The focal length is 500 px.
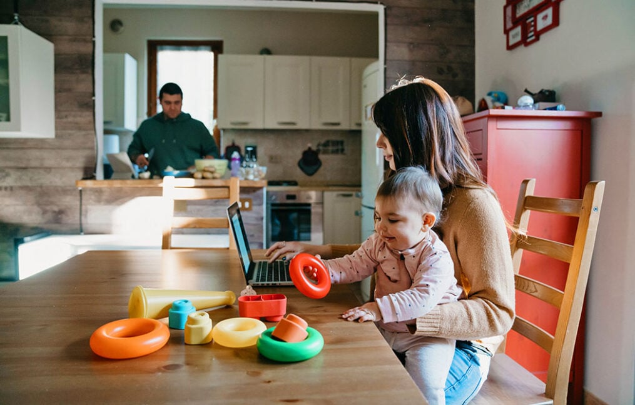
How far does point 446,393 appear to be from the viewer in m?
1.19

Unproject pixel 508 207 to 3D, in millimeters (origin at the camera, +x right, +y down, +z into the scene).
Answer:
(884, 22, 2299)

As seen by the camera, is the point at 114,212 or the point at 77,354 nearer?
the point at 77,354

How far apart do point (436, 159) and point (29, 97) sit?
287cm

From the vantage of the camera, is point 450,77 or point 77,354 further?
point 450,77

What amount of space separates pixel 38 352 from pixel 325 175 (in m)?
4.68

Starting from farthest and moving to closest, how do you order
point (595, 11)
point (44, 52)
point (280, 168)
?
point (280, 168) > point (44, 52) > point (595, 11)

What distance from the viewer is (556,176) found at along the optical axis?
2281mm

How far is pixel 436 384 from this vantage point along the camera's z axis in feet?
3.63

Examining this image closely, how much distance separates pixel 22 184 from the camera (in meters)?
3.44

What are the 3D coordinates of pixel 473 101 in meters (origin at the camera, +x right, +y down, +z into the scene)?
(1.13, -0.73, 3.61)

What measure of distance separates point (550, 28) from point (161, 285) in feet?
7.36

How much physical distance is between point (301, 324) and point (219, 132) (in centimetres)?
492

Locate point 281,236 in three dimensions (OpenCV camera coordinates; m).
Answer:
(-0.34, 0.32, 4.72)

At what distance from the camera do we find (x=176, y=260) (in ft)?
5.85

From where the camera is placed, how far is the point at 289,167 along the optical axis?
17.9ft

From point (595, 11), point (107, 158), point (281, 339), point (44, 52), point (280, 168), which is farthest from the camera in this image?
point (280, 168)

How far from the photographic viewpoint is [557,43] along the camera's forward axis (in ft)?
8.07

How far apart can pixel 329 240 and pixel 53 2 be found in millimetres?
2968

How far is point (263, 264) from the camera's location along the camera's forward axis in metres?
1.65

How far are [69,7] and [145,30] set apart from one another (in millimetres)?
2207

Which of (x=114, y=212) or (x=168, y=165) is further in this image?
(x=168, y=165)

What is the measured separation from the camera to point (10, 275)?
3.45 metres
